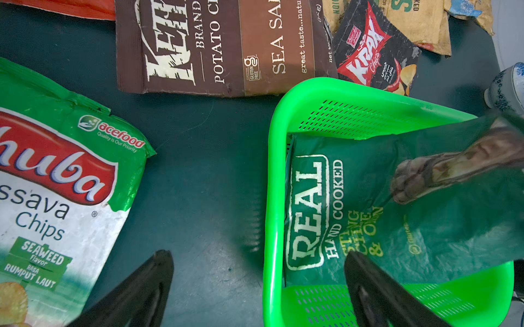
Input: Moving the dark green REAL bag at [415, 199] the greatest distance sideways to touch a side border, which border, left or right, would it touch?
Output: left
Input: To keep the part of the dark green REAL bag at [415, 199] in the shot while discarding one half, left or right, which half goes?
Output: left
